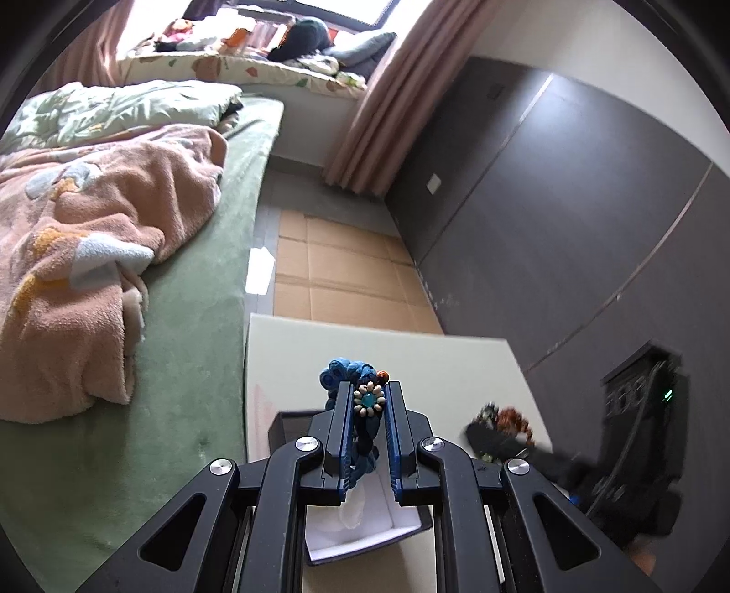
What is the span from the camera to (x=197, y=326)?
25.9 cm

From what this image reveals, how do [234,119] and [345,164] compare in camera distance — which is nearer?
[234,119]

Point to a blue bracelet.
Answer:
(367,400)

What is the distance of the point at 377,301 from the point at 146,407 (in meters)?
0.98

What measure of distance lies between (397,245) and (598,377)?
46.49 inches

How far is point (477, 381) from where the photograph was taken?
1.279ft

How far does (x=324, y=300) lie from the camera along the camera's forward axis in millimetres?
1008

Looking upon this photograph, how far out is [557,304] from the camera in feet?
2.32

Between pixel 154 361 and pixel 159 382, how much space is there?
0.079 feet

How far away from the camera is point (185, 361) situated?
23.0 centimetres

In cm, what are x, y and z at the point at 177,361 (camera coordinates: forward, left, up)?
(22.5, 18.4, -4.4)

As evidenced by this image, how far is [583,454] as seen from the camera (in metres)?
0.54

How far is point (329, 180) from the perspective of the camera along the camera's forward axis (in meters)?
1.51

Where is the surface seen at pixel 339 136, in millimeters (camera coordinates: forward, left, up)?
(1397, 163, 1056)

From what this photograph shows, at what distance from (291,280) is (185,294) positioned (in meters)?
0.74

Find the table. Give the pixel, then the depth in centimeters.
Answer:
(438,365), 37.8 centimeters

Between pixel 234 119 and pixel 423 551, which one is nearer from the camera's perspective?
pixel 423 551

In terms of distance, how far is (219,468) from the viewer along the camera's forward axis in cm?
6.5

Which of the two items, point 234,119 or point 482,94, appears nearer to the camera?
point 234,119
